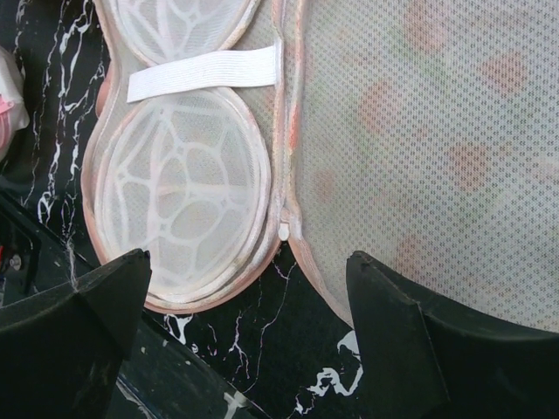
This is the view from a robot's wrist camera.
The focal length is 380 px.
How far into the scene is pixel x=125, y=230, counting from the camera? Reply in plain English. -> In this image, the depth of pixel x=125, y=230 is roughly 0.281 m.
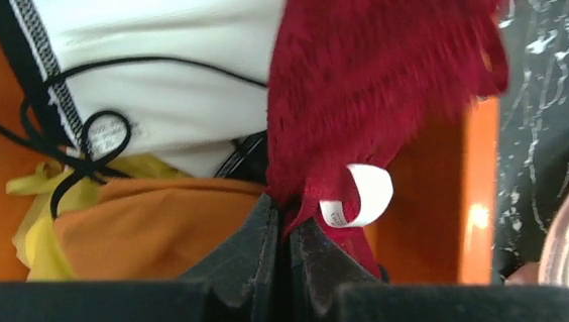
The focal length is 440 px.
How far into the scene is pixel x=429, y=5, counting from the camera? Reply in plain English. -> In this image, the depth of pixel x=429, y=5 is roughly 0.110 m.
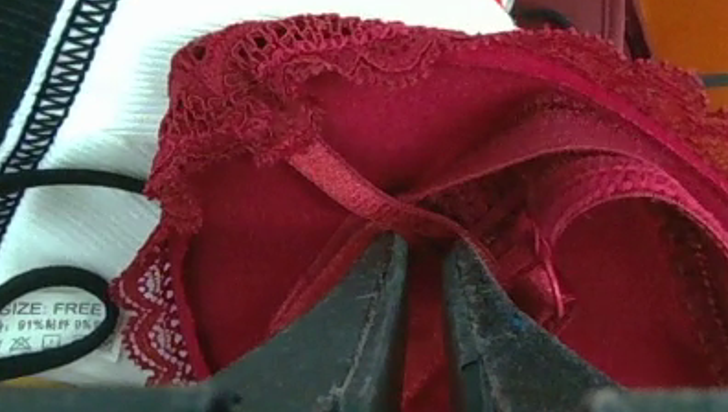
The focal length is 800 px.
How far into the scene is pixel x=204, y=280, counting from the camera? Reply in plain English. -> In this image, the depth of pixel x=204, y=280 is roughly 0.147 m.
